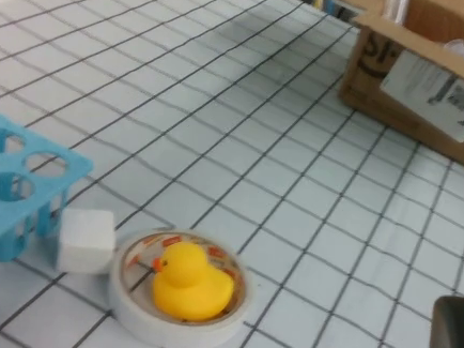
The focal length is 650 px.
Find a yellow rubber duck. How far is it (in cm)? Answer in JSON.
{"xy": [192, 291], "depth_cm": 40.6}
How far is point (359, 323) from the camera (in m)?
0.46
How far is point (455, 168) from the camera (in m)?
0.70
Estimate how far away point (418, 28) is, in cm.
81.4
